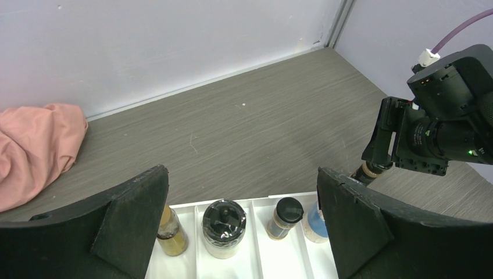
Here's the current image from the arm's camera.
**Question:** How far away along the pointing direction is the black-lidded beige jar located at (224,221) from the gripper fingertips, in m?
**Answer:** Roughly 0.057m.

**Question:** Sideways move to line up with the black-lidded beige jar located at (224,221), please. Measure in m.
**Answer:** 0.028m left.

